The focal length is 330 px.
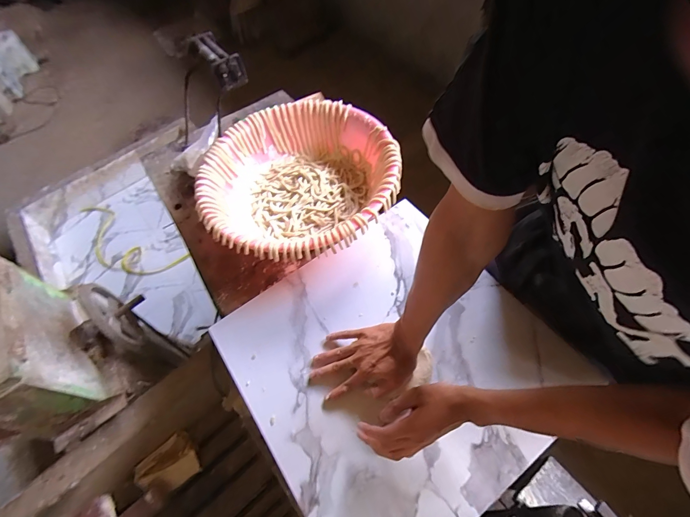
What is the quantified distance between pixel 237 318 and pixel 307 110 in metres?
0.522

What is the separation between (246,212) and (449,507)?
0.666 metres

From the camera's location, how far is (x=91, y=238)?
1979 millimetres

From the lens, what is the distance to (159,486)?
0.803 metres

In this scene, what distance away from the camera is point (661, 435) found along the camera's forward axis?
0.302 m

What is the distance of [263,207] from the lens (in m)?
0.782

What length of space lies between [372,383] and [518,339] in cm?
26.4

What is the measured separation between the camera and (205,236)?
0.779m

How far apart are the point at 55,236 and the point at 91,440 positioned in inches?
66.89

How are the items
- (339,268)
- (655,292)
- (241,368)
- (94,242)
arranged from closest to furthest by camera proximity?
(655,292) < (241,368) < (339,268) < (94,242)

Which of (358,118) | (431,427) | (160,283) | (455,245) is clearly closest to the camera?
(455,245)

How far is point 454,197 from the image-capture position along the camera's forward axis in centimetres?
33.4

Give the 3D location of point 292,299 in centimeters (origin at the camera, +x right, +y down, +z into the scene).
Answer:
(-10.3, 8.0, 65.4)

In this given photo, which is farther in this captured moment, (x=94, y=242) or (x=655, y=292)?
(x=94, y=242)

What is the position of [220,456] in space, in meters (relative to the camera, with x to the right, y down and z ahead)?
(-0.329, 0.522, 0.880)

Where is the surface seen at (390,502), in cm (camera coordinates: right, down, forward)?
(6.6, 35.1, 48.0)

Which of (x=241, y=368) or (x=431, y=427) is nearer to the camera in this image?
(x=431, y=427)

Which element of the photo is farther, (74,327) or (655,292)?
(74,327)

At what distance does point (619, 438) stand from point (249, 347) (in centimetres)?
52.9

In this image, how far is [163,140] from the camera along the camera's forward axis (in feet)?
6.653

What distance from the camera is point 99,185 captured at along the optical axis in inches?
79.68

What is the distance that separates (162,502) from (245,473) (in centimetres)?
19.4

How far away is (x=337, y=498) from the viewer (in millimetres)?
488
